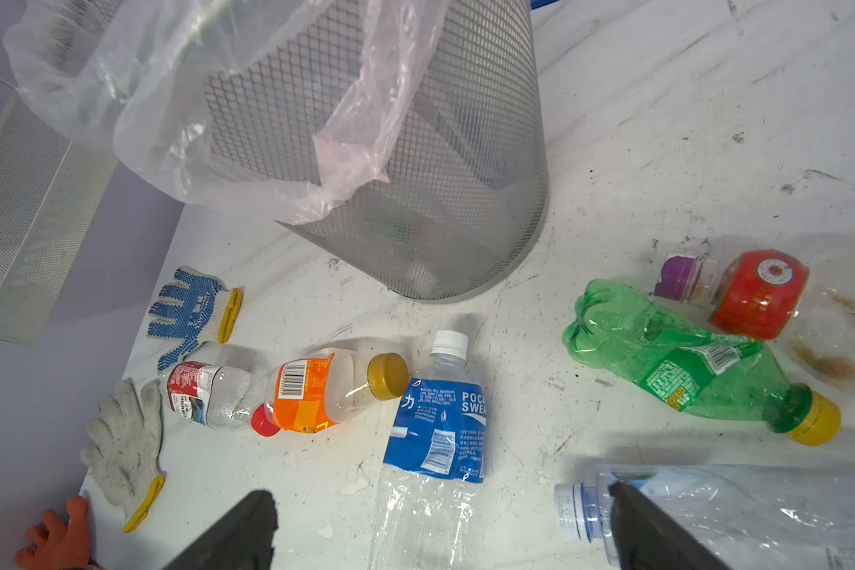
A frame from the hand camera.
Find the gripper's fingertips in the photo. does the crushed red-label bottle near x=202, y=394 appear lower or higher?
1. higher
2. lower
1. higher
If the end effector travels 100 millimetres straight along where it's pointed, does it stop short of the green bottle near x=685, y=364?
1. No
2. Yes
2. Yes
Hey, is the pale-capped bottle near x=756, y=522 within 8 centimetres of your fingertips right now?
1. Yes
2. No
2. No
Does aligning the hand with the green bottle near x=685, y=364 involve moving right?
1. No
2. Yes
2. Yes
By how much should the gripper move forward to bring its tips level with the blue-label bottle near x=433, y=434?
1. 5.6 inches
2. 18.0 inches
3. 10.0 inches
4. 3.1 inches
1. 5.6 inches
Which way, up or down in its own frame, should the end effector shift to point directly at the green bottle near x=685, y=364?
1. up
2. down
2. down
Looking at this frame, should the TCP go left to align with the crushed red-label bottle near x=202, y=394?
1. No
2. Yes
2. Yes
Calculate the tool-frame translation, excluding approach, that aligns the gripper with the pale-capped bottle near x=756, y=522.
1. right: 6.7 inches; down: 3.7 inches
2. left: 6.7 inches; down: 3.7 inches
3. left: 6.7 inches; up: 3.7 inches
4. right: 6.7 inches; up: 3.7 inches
1. right: 6.7 inches; down: 3.7 inches
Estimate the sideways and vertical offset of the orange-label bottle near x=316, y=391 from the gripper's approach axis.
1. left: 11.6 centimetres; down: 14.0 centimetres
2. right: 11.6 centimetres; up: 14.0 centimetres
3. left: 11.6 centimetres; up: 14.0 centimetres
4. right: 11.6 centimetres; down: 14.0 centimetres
1. left: 11.6 centimetres; down: 14.0 centimetres
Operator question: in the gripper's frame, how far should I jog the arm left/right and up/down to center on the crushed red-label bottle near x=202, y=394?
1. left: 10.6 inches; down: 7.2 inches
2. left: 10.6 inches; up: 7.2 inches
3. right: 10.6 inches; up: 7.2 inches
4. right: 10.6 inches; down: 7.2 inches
1. left: 10.6 inches; down: 7.2 inches
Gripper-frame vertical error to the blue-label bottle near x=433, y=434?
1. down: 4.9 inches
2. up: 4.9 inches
1. down: 4.9 inches
